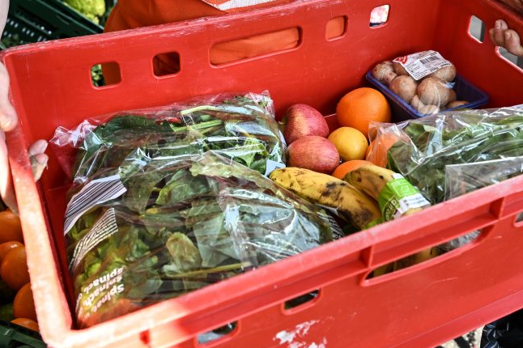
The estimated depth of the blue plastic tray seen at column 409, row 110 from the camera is 95.0 centimeters.
